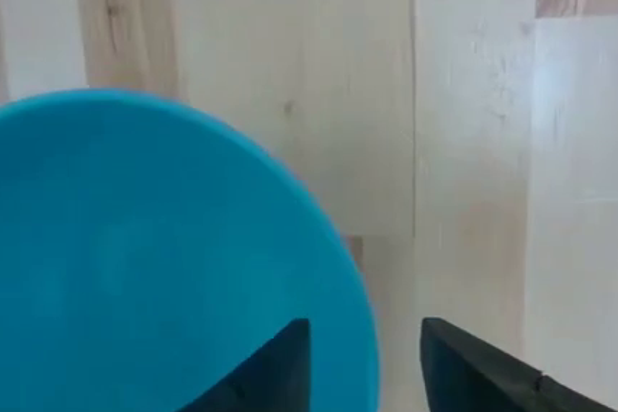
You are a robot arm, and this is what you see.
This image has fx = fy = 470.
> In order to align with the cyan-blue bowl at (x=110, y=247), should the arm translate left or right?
Left
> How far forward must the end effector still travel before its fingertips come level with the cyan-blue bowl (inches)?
2.8 inches
